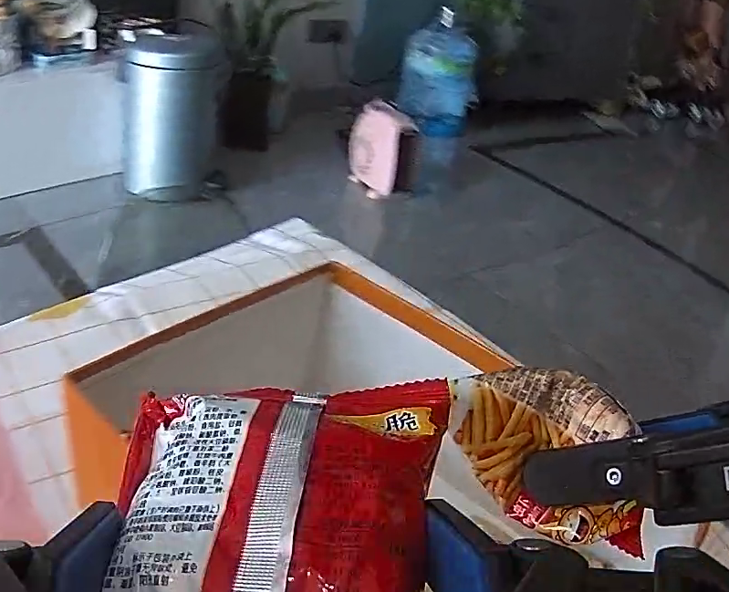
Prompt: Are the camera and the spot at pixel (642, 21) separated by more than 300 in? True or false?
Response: false

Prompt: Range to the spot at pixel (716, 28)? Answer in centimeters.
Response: 413.8 cm

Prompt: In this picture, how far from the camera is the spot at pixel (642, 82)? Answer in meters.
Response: 3.622 m

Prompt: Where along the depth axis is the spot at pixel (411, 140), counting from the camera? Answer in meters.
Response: 1.813 m

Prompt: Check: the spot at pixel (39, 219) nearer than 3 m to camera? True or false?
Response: true

